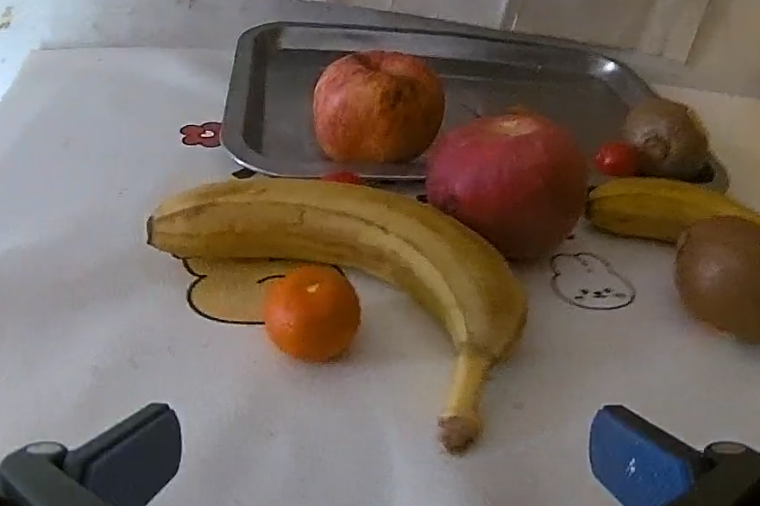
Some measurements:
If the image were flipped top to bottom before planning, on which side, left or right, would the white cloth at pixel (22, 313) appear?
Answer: Left.
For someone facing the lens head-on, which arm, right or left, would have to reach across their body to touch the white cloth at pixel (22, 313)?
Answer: Left.
